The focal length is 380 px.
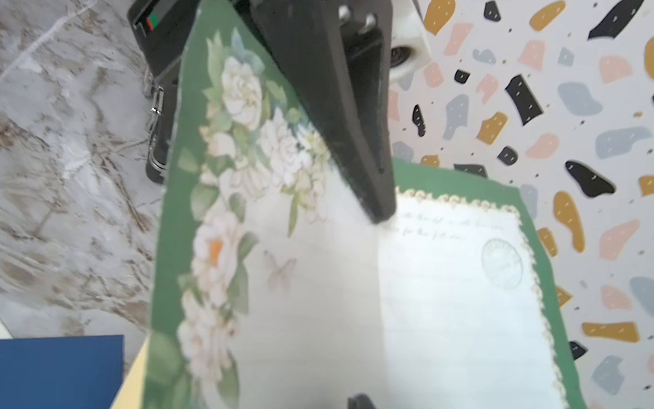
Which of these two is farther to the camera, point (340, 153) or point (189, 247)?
point (340, 153)

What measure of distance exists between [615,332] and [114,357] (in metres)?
0.52

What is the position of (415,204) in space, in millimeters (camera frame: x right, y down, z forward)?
(33, 0, 149)

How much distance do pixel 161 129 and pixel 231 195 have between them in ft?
0.91

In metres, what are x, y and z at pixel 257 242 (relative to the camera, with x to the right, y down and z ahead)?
(-0.015, 0.008, 0.080)

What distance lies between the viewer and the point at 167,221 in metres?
0.06

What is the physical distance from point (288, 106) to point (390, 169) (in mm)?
48

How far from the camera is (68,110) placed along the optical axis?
32.9cm

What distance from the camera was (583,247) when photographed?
0.47 meters

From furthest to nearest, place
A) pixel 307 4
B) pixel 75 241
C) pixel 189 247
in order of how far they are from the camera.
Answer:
pixel 75 241 → pixel 307 4 → pixel 189 247

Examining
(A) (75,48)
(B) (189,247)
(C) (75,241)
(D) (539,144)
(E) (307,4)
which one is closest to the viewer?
(B) (189,247)

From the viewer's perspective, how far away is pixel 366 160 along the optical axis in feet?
0.40

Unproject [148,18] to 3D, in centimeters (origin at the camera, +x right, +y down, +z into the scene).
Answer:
(-6.3, -6.0, 12.4)

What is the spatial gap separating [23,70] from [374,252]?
0.38 m

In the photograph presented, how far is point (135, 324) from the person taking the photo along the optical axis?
0.933ft

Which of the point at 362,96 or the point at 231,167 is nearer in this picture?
the point at 231,167

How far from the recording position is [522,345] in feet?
0.49

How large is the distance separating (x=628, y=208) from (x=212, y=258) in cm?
49.6

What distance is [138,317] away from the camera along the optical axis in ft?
0.94

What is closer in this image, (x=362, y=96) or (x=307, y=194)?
(x=307, y=194)

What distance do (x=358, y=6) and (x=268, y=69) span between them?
39mm

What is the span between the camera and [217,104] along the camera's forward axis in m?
0.08

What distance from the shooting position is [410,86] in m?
0.57
